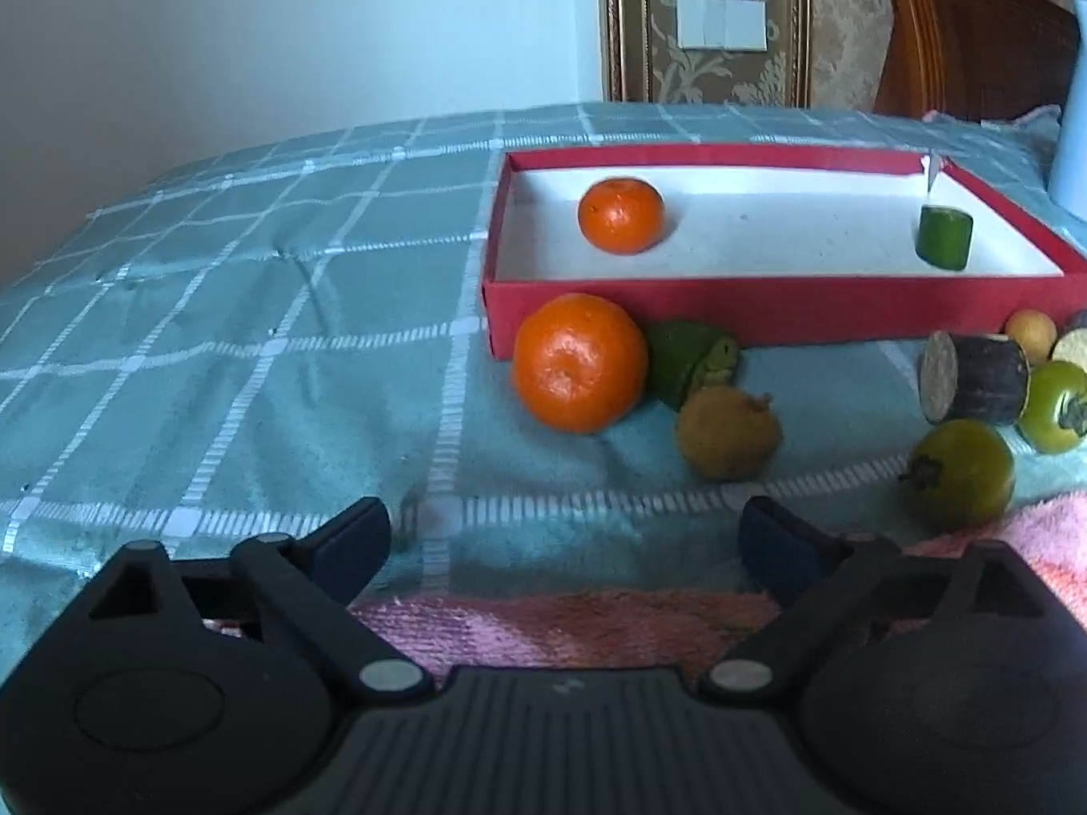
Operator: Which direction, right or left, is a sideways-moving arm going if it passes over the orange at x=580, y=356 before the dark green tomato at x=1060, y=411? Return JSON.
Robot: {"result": "right"}
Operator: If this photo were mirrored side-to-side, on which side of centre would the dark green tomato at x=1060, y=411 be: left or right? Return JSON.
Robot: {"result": "left"}
